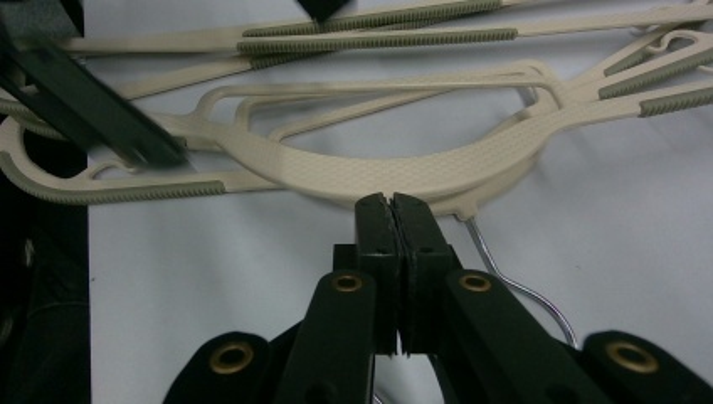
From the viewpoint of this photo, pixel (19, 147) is 18.1 cm away.
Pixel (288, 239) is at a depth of 15.9 cm.
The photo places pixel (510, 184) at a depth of 16.6 cm.
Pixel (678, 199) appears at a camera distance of 16.0 cm.
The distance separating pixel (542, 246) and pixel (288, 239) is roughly 10.8 cm.
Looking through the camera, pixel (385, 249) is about 7.9 cm away.
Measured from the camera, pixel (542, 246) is 15.3 cm away.
